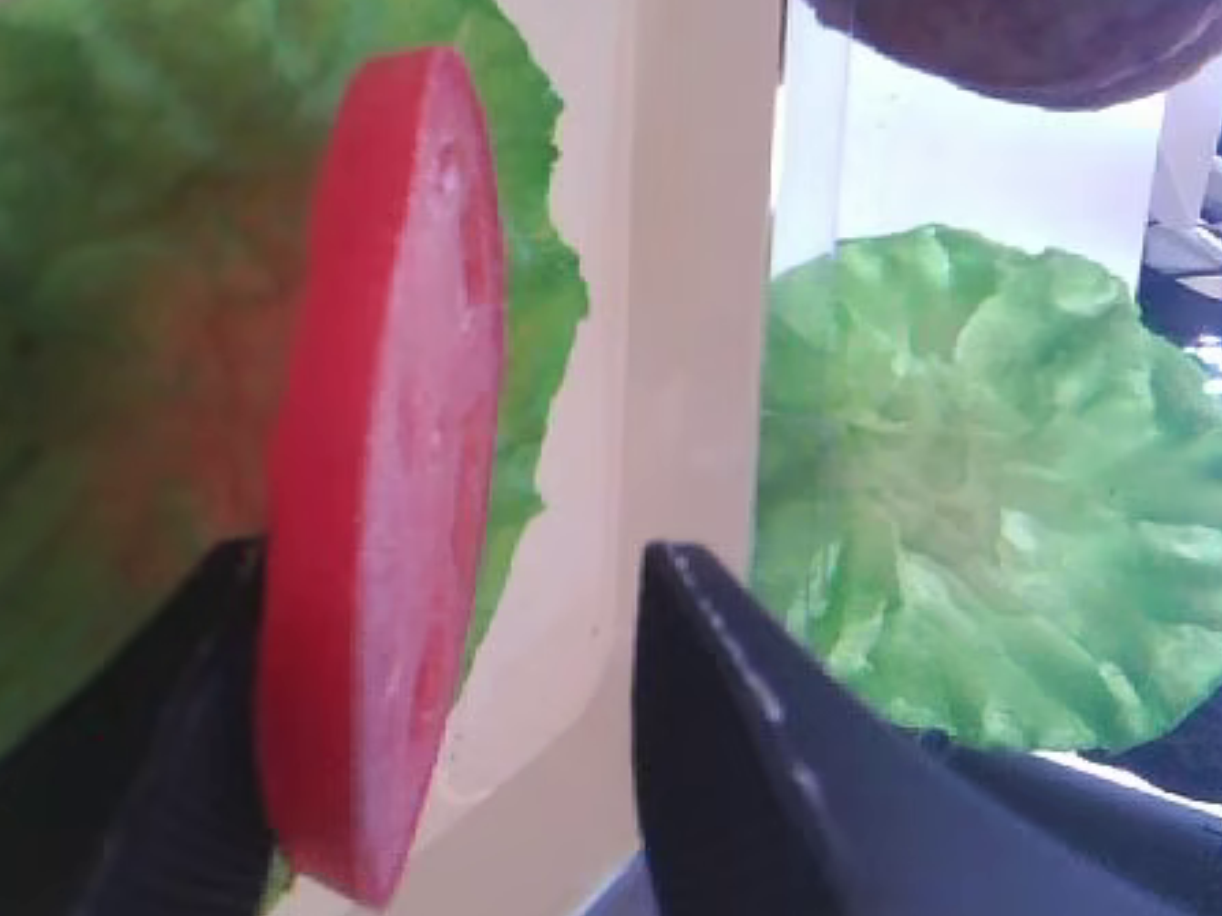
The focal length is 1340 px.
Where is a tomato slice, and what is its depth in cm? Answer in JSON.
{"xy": [386, 515], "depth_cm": 10.2}
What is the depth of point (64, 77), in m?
0.125
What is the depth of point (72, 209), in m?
0.129
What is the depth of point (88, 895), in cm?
6.6
